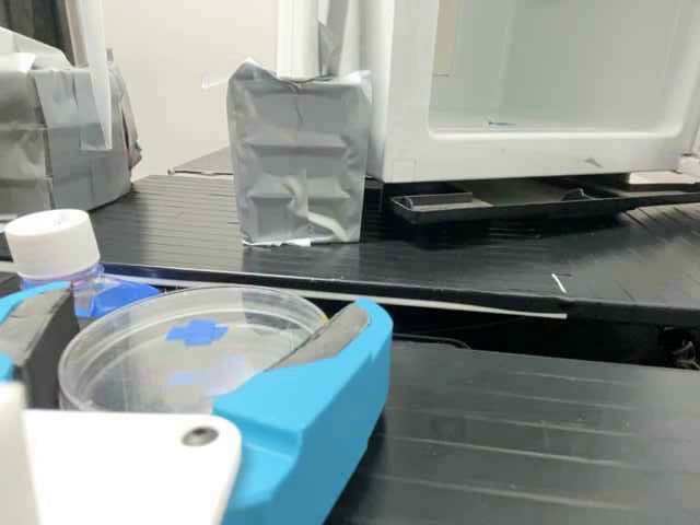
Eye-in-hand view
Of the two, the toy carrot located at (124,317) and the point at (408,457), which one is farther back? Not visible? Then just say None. None
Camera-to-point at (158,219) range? 0.403 m
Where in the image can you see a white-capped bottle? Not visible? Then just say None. (51,245)
